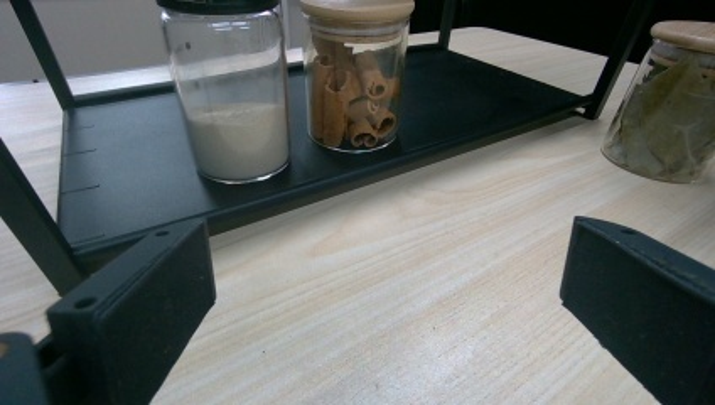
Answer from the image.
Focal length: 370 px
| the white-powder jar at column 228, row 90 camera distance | 0.179 m |
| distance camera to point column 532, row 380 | 0.132 m |
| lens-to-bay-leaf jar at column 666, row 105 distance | 0.228 m |
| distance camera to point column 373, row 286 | 0.163 m |
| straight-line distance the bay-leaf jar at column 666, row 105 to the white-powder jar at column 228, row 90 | 0.262 m |
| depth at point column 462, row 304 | 0.158 m |
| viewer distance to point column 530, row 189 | 0.232 m |
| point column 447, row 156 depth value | 0.259 m |
